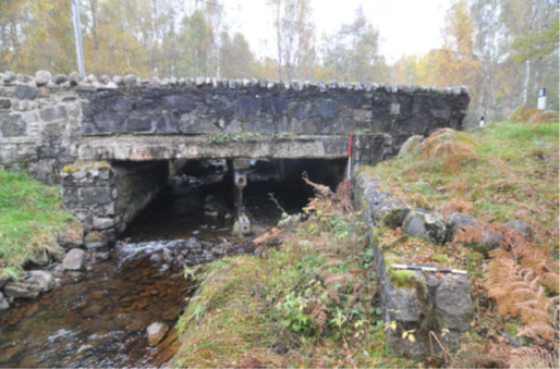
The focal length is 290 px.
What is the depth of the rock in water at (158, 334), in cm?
320.7
